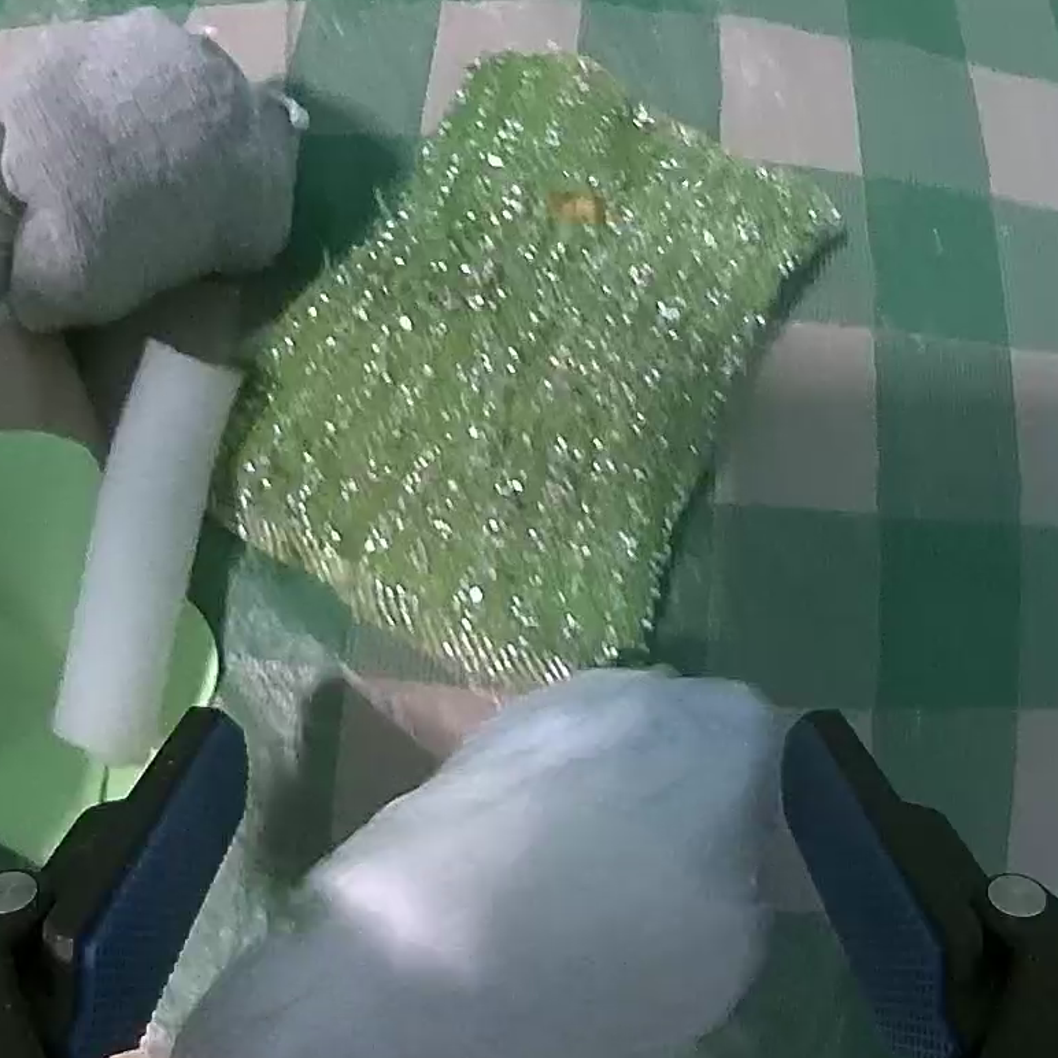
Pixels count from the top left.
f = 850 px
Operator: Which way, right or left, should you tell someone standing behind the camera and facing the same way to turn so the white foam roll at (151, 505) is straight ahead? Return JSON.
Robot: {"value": "left"}
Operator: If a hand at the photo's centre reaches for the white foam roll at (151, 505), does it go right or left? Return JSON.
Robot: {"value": "left"}
